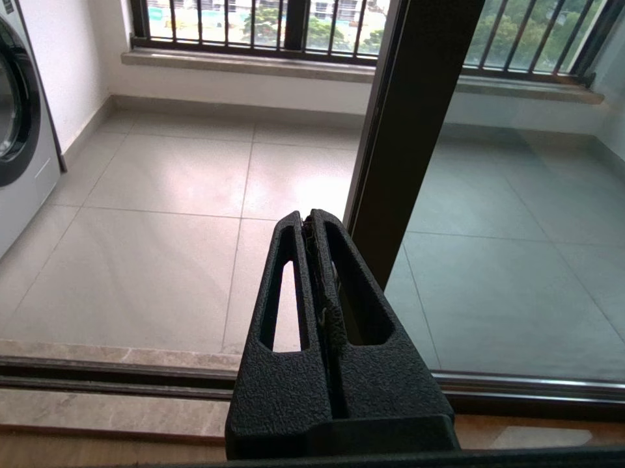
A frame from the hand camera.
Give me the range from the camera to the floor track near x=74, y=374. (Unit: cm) Roughly 98 centimetres
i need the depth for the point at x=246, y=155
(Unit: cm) Roughly 196 centimetres
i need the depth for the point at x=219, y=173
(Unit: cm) Roughly 181 centimetres
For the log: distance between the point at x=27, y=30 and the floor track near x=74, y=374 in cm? Roughly 113 centimetres
